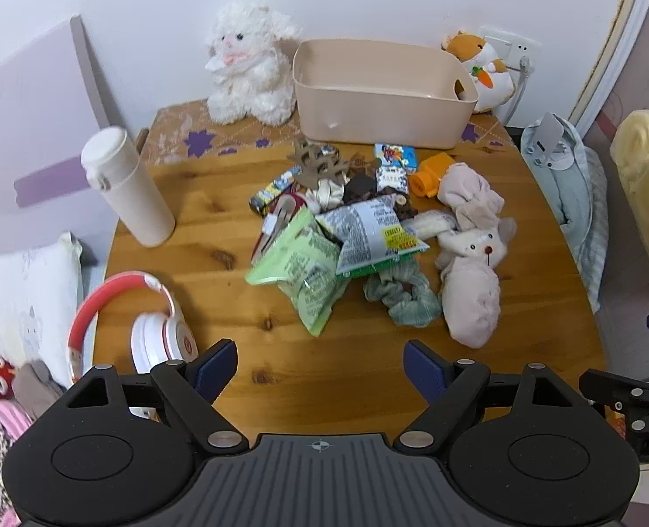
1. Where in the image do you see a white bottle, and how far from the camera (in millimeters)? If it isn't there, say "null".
x=126, y=187, 327 mm
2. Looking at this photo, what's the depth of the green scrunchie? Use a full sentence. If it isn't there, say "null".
The camera sees the green scrunchie at a depth of 380 mm.
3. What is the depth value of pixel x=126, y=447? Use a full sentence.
In camera coordinates, pixel x=126, y=447 has a depth of 50 mm.
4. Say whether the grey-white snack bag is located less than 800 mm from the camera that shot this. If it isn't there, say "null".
Yes
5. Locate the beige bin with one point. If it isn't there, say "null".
x=379, y=108
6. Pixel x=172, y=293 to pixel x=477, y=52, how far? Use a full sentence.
distance from pixel x=172, y=293 to pixel x=477, y=52 is roughly 690 mm
